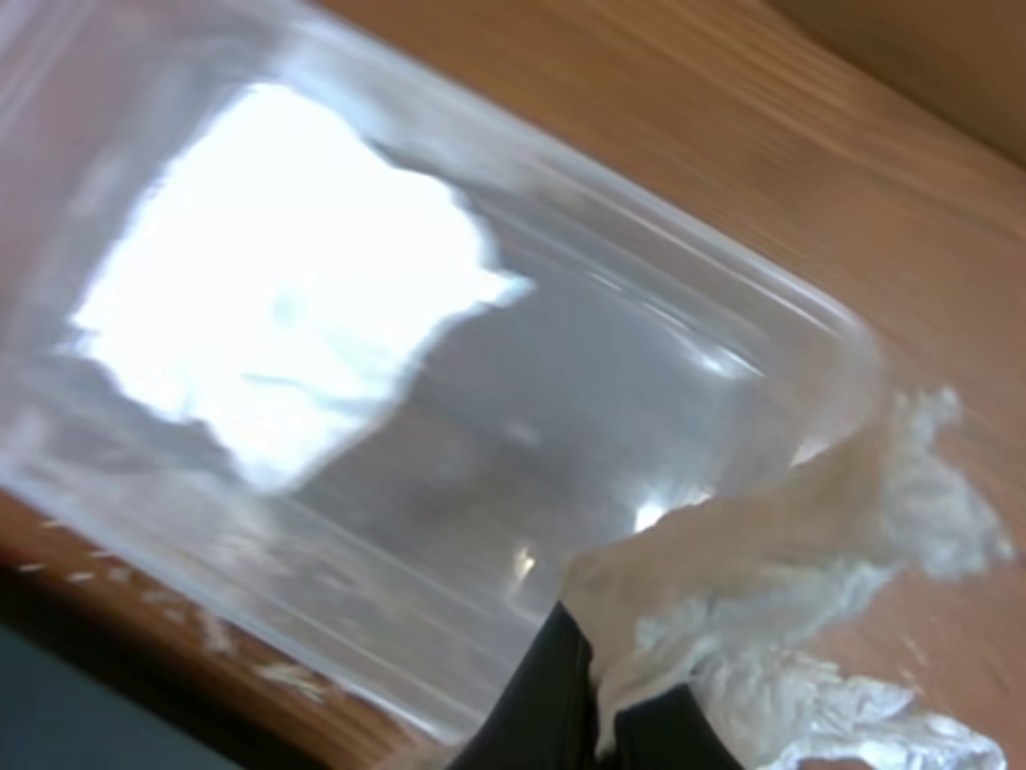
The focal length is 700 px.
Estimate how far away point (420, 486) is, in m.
0.32
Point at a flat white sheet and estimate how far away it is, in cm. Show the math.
Location: (281, 300)
Opposite edges: (157, 409), (406, 171)
Apparent span = √((406 − 157)² + (409 − 171)²) = 344 px
Actual span ≈ 16.2 cm
Depth = focal length × actual span ÷ apparent span = 700 × 16.2 ÷ 344 = 33.0 cm
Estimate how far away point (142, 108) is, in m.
0.34
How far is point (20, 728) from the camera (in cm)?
29.9
